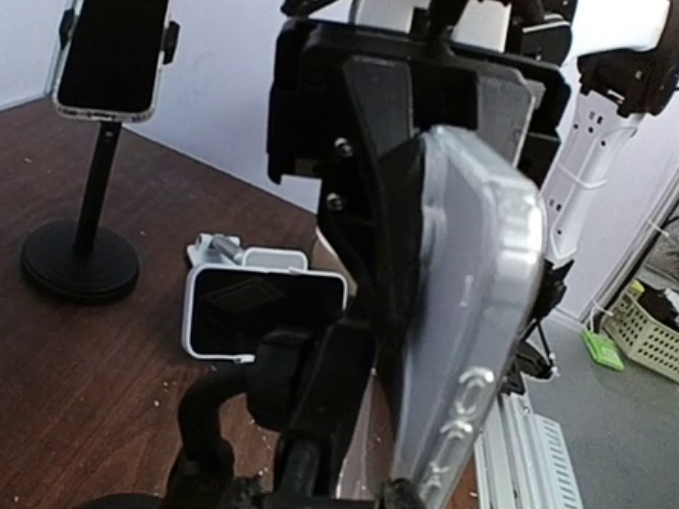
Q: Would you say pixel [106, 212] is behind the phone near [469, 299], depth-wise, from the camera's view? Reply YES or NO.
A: YES
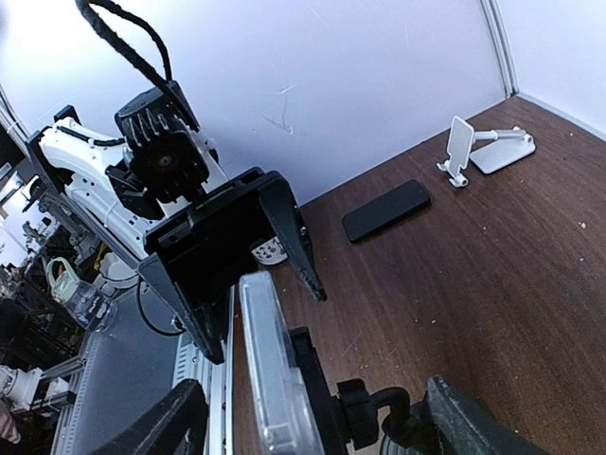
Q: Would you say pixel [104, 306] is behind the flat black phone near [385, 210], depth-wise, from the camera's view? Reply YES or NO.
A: YES
